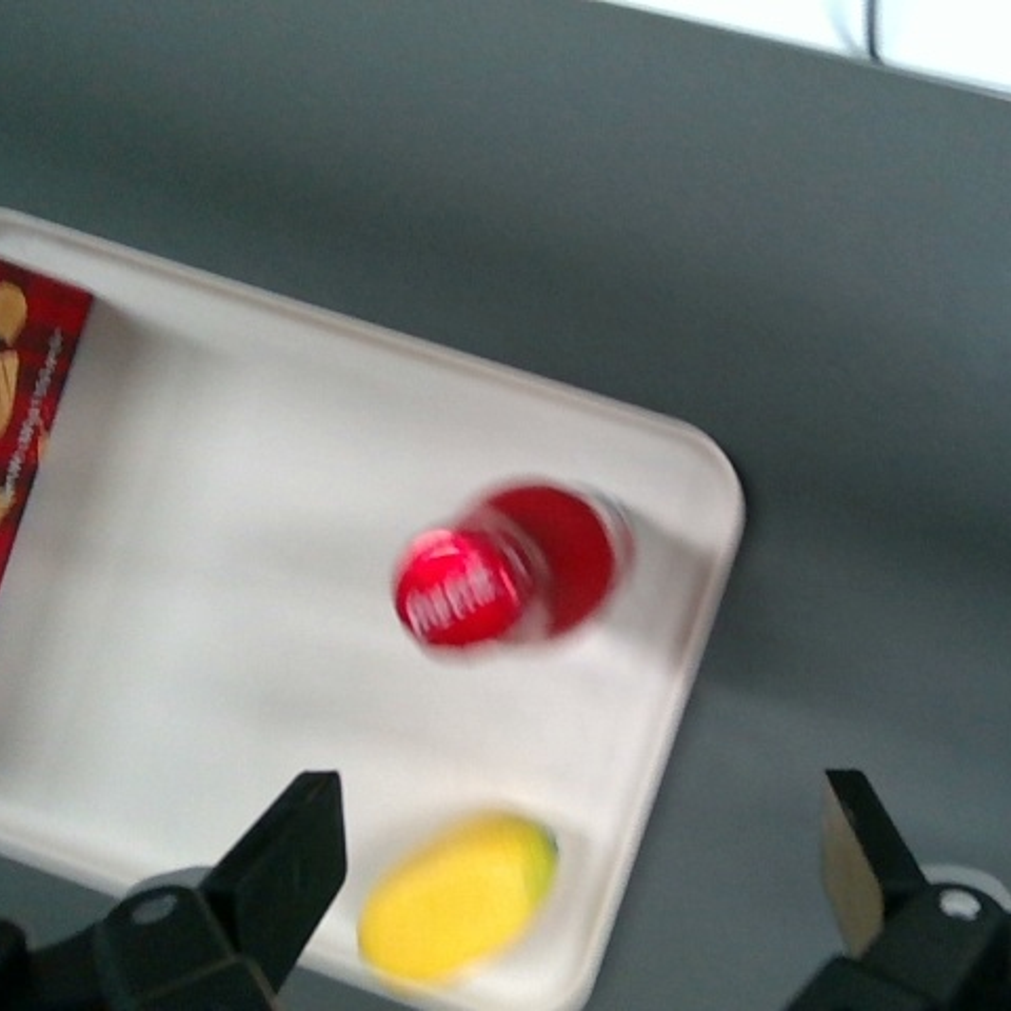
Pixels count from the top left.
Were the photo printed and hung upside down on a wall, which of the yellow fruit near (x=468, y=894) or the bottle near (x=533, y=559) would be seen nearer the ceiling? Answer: the yellow fruit
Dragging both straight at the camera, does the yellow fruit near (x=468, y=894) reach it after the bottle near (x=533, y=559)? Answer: yes
